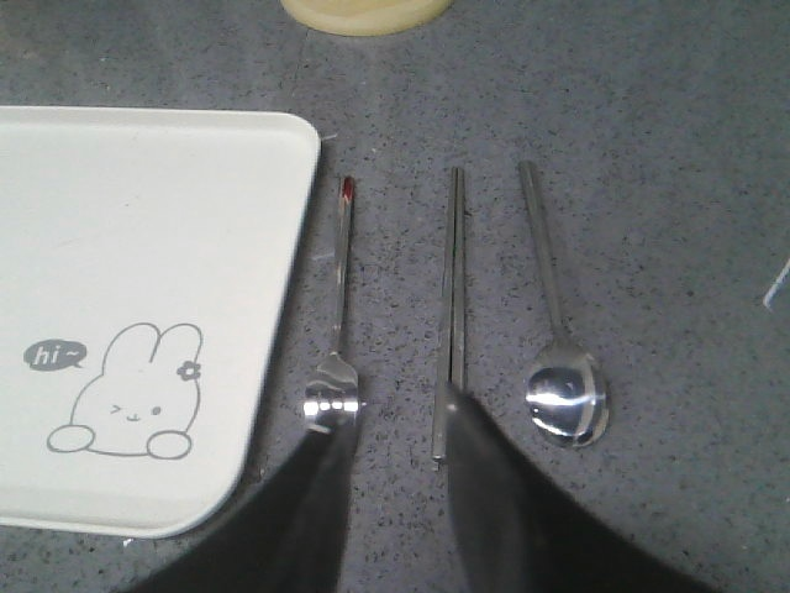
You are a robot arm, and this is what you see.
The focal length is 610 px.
Does moving the spoon seen at column 565, row 389 a short way to the right in the image take it farther from the small grey speech bubble seen at column 47, row 355?
Yes.
If a left-to-right scan line sweeps across the photo, does it pass the gripper before or after the small grey speech bubble seen at column 47, row 355?
After.
Someone sees this photo reflected in a mirror. Which half, left or right, should they look at to find the spoon seen at column 565, row 389?
Left.
